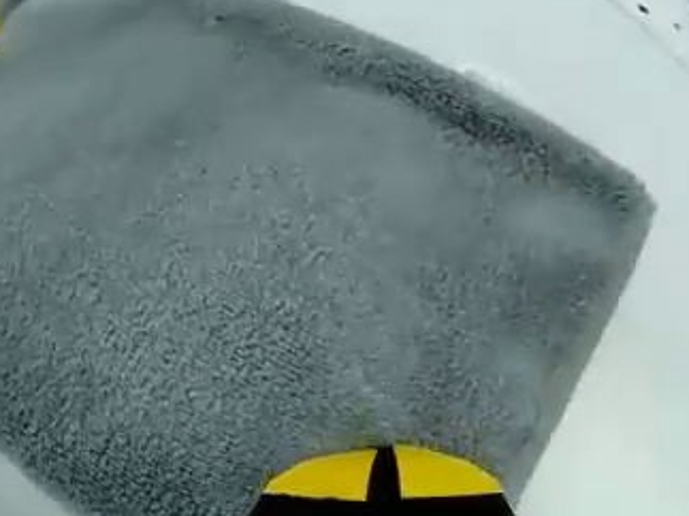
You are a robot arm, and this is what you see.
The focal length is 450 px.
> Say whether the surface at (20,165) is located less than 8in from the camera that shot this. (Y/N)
Y
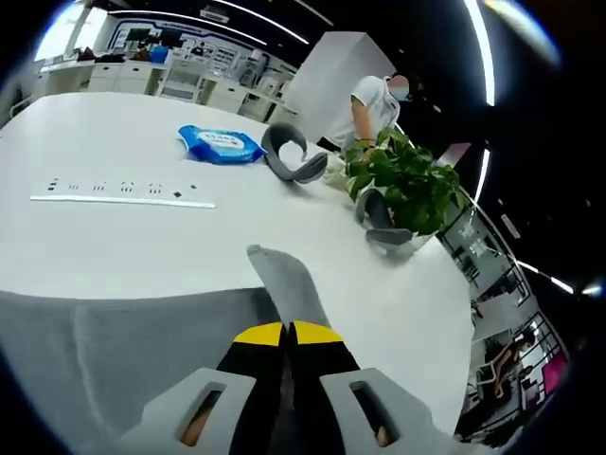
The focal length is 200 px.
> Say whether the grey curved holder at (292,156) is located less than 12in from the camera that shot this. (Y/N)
N
